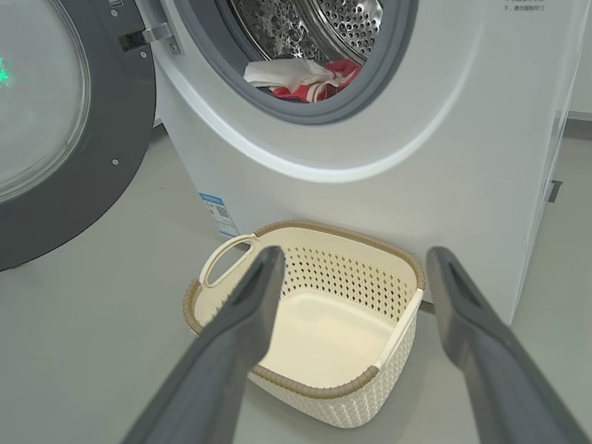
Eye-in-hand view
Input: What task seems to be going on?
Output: The robot or gripper seems to be moving laundry between the washing machine and a basket.
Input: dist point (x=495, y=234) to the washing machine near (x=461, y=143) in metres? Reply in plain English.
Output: The distance from point (x=495, y=234) to the washing machine near (x=461, y=143) is 0.120 meters.
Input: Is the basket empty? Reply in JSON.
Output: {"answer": "yes"}
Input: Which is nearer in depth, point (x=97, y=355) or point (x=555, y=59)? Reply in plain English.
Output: Out of point (x=97, y=355) and point (x=555, y=59), closest to the camera is point (x=555, y=59).
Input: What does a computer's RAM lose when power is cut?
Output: Its stored data
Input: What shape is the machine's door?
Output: The machine's door is round.
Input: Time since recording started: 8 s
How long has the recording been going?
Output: The recording has been going for 8 seconds.
